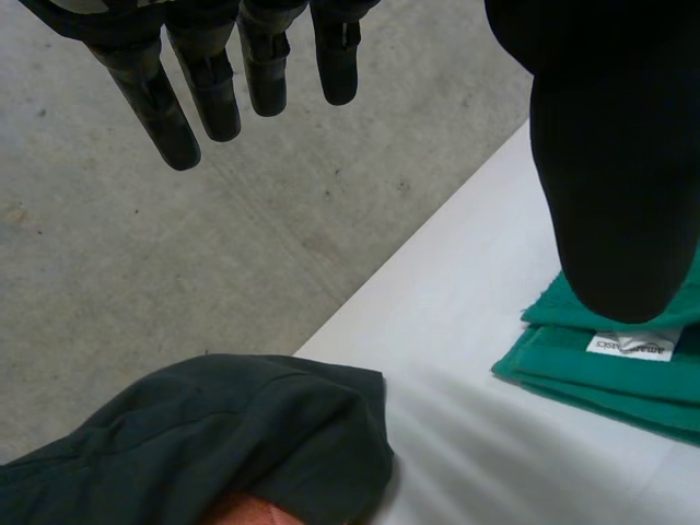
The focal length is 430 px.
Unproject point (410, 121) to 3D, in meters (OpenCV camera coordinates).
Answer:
(0.104, -0.253, 0.751)

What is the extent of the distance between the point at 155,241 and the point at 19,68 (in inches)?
11.02

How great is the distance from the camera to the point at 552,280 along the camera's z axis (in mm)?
341

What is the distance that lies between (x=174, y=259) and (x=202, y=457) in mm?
439

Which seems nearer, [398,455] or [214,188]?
[398,455]

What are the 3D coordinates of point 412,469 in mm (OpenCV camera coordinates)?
(43, 143, 300)

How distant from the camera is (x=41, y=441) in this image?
583 mm

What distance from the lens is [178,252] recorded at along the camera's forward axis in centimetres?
63.3

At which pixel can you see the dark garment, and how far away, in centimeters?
(220, 439), 25.5 centimeters

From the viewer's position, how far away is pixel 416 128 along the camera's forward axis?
755 mm

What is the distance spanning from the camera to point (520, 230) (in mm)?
465

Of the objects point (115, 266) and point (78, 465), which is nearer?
point (78, 465)

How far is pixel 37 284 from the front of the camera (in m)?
0.576

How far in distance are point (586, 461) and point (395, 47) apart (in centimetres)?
70.7

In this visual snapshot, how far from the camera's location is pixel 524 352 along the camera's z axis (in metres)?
0.301

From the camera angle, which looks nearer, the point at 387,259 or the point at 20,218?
the point at 20,218

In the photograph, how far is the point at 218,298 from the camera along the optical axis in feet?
2.143

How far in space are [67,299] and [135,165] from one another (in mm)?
208
